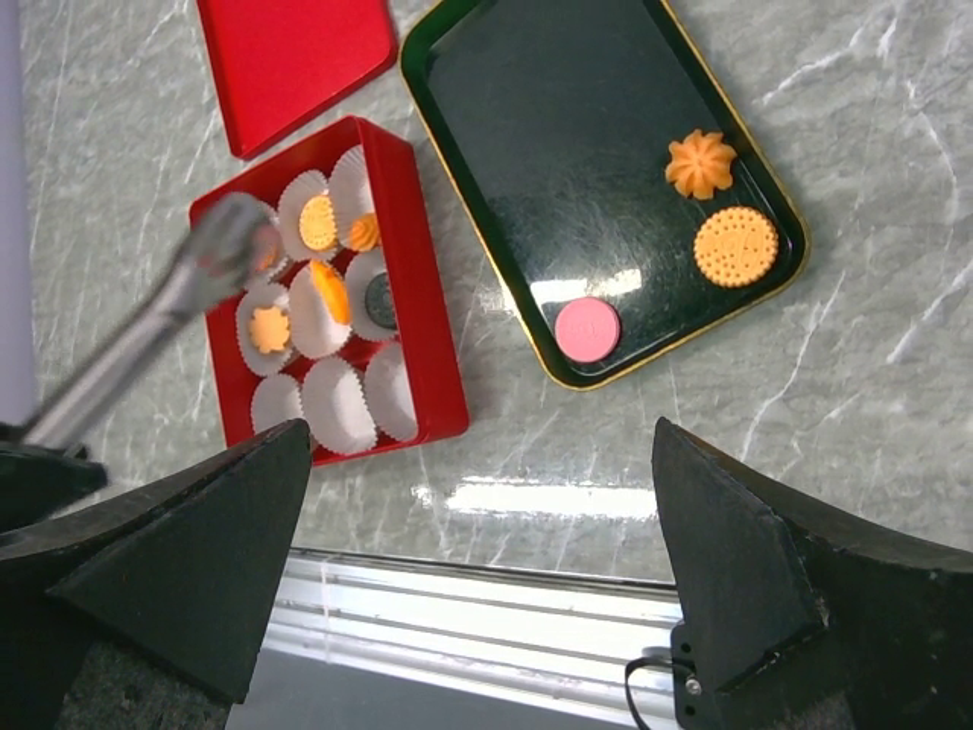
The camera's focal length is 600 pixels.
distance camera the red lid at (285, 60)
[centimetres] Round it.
55 centimetres
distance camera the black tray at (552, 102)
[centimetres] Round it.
43 centimetres
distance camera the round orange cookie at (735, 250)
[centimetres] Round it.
36 centimetres
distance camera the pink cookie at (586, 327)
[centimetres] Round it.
41 centimetres
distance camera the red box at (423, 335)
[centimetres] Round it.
43 centimetres
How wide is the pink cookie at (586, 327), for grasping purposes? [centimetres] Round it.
4 centimetres
